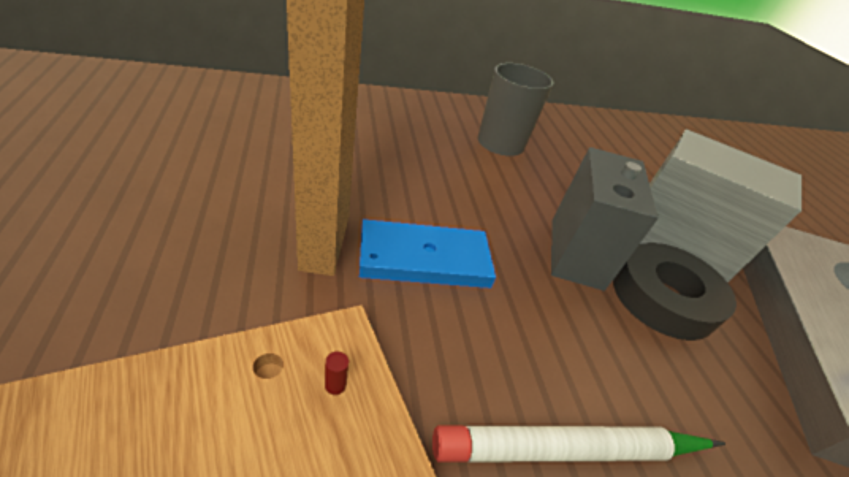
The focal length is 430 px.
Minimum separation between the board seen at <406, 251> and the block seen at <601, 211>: 4.5 centimeters
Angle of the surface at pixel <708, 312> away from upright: 89 deg
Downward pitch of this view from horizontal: 40 deg
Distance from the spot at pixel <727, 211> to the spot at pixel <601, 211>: 10.0 centimeters
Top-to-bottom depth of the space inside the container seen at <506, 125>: 5.9 centimeters
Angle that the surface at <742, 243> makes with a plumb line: 0 deg
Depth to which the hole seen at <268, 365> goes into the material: 0.9 centimeters
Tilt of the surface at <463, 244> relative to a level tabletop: 0 deg
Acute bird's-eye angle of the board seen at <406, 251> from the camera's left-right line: 4 deg
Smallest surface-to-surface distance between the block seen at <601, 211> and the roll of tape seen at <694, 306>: 0.7 centimeters
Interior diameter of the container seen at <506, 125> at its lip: 4.7 centimeters
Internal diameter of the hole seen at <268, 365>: 1.3 centimeters
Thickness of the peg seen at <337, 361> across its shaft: 1.0 centimeters
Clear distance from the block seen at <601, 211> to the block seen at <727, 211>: 1.4 centimeters
